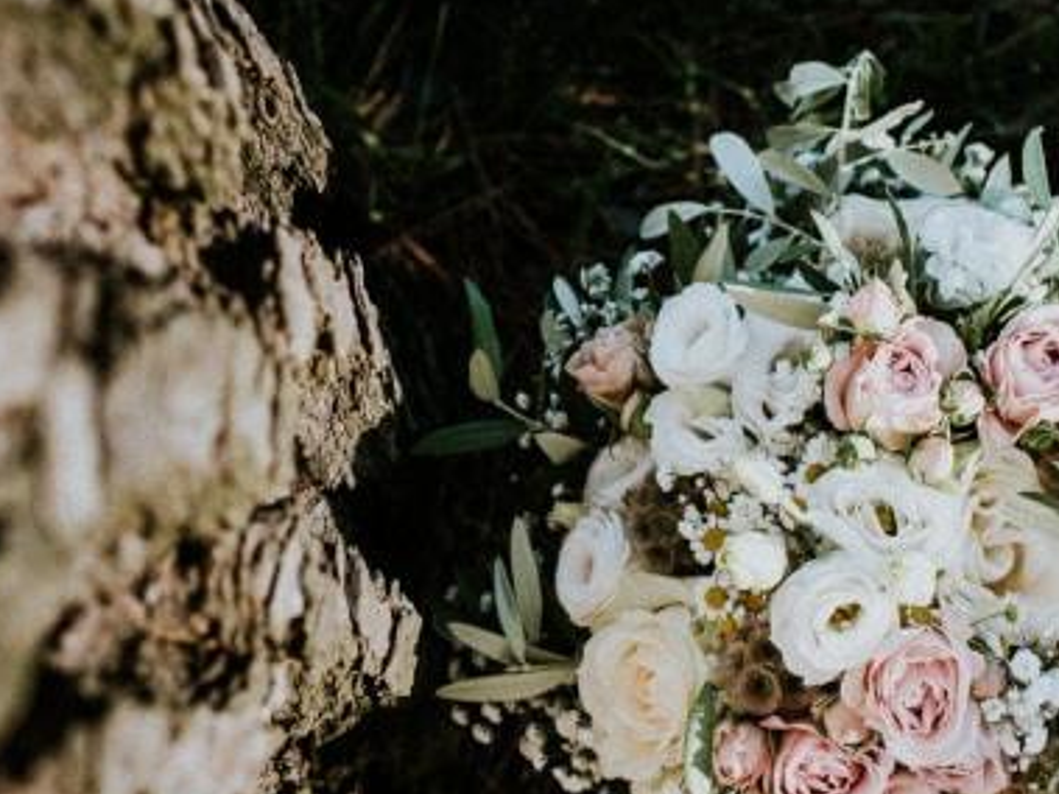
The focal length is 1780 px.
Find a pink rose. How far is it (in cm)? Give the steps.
Pixel: (917, 697)
Edges: (887, 647), (957, 759)
Span in pixels = sqrt((957 - 887)^2 + (759 - 647)^2) = 132 px
Physical span ≈ 4.1 cm
Depth = focal length * physical span / span in pixels = 1780 * 4.1 / 132 = 55.3 cm
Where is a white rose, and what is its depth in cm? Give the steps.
Pixel: (641, 689)
Edges: (627, 778), (652, 610)
Span in pixels = sqrt((652 - 627)^2 + (778 - 610)^2) = 170 px
Physical span ≈ 5.6 cm
Depth = focal length * physical span / span in pixels = 1780 * 5.6 / 170 = 58.6 cm
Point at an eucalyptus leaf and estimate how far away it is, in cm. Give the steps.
Pixel: (507, 686)
Edges: (437, 694), (574, 675)
Span in pixels = sqrt((574 - 437)^2 + (694 - 675)^2) = 138 px
Physical span ≈ 4.9 cm
Depth = focal length * physical span / span in pixels = 1780 * 4.9 / 138 = 63.2 cm
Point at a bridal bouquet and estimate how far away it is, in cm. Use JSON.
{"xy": [898, 543], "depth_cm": 55.3}
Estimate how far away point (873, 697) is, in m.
0.557
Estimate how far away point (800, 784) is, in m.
0.566
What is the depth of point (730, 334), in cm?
58.8
